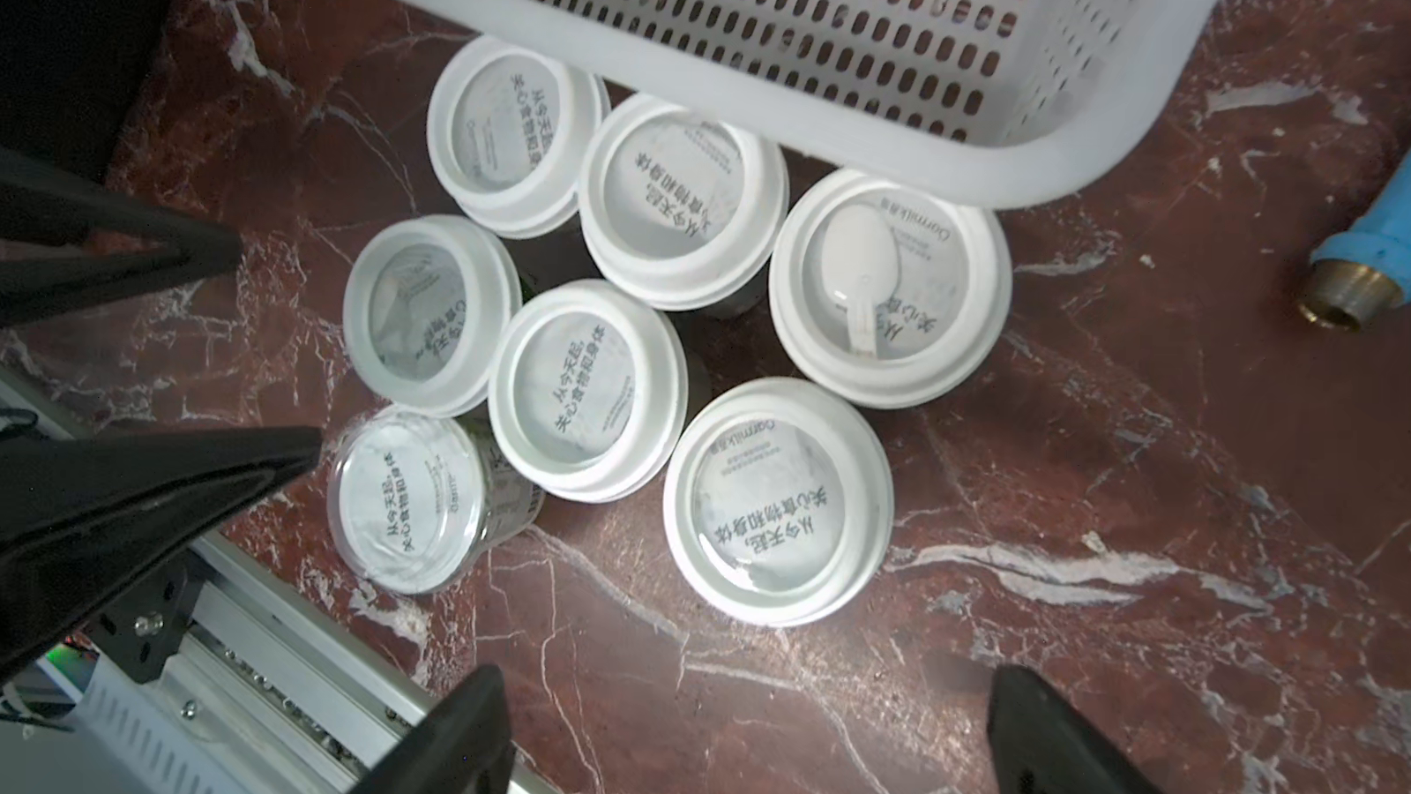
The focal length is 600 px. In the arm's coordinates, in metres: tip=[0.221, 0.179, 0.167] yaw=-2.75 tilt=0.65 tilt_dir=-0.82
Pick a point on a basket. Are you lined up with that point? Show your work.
Basket: at (938, 9)
Going straight down, the gripper lands at: (819, 586)
Gap right in the image ~ 0.042 m
Gap up in the image ~ 0.210 m
Image right, in the arm's axes = (cos(yaw), sin(yaw)) = (cos(-2.75), sin(-2.75)) = (-0.924, -0.382)
Image up, in the arm's axes = (-sin(yaw), cos(yaw)) = (0.382, -0.924)
Move = gap right * image right + gap up * image up = 0.042 * (-0.924, -0.382) + 0.210 * (0.382, -0.924) = (0.041, -0.210) m
New position = tip + move = (0.221, 0.179) + (0.041, -0.210) = (0.262, -0.031) m
Distance to move = sqrt(0.041**2 + (-0.210)**2) = 0.214 m
Lined up (within 0.02 m)? 0.214 >= 0.02, so no
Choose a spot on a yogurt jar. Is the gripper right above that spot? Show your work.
Yogurt jar: at (944, 310)
Going straight down, the gripper lands at: (819, 586)
Gap right in the image ~ 0.037 m
Gap up in the image ~ 0.077 m
Image right, in the arm's axes = (cos(yaw), sin(yaw)) = (cos(-2.75), sin(-2.75)) = (-0.924, -0.382)
Image up, in the arm's axes = (-sin(yaw), cos(yaw)) = (0.382, -0.924)
Move = gap right * image right + gap up * image up = 0.037 * (-0.924, -0.382) + 0.077 * (0.382, -0.924) = (-0.005, -0.085) m
New position = tip + move = (0.221, 0.179) + (-0.005, -0.085) = (0.216, 0.094) m
Distance to move = sqrt((-0.005)**2 + (-0.085)**2) = 0.085 m
Lined up (within 0.02 m)? 0.085 >= 0.02, so no
